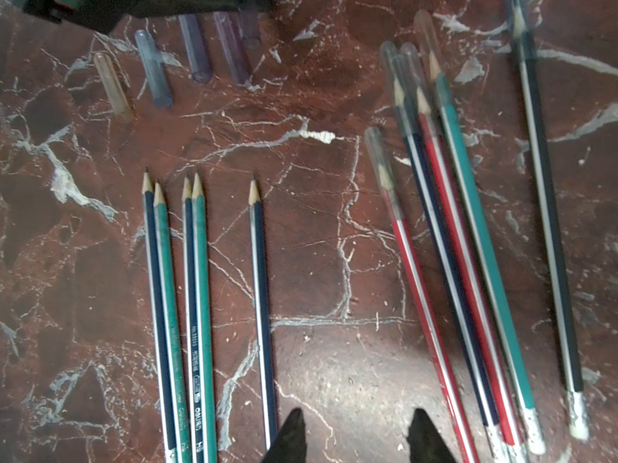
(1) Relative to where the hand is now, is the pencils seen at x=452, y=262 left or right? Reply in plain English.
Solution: To center on the pencils seen at x=452, y=262, the arm must translate right.
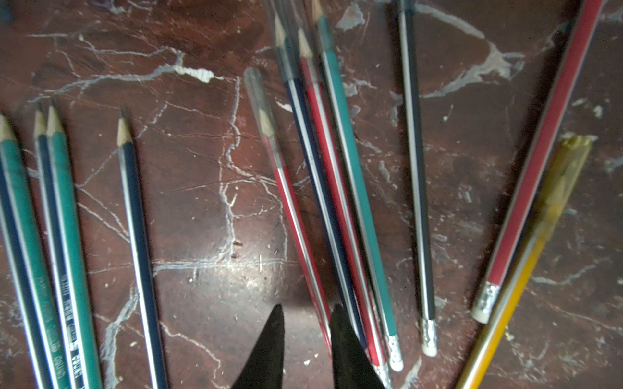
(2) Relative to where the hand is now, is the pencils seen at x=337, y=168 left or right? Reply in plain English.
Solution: To center on the pencils seen at x=337, y=168, the arm must translate right.
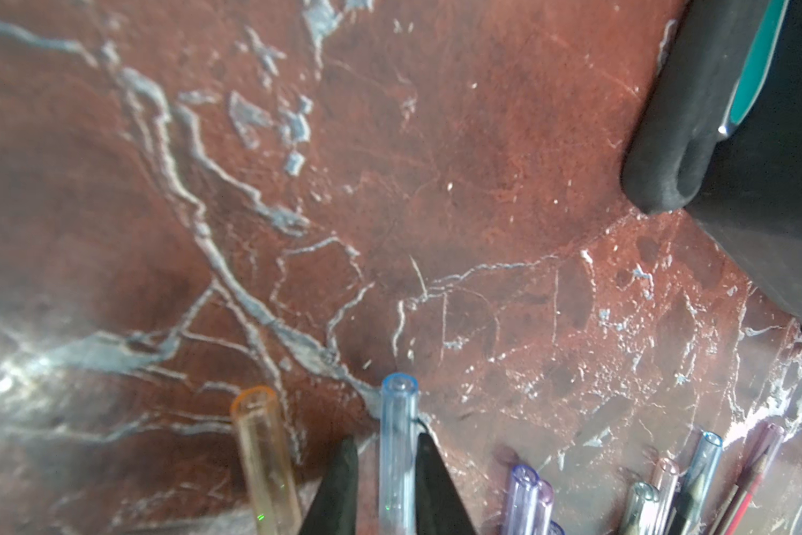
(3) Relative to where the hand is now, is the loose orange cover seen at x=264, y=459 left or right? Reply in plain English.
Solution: To center on the loose orange cover seen at x=264, y=459, the arm must translate left.
